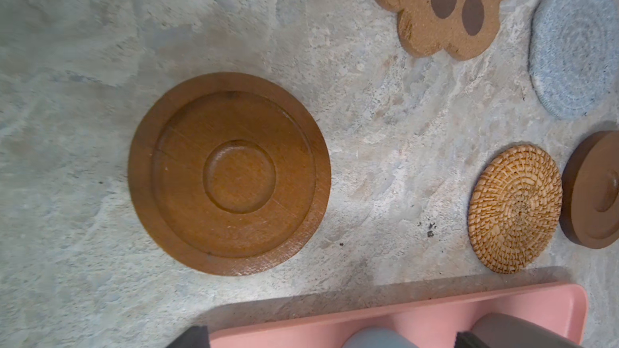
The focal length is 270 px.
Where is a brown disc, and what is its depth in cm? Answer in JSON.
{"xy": [231, 166], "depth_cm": 15.9}
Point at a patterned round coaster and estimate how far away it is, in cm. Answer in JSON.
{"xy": [576, 24], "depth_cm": 22.9}
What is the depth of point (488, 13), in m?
0.20
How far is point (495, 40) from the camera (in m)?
0.21
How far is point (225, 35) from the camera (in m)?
0.15
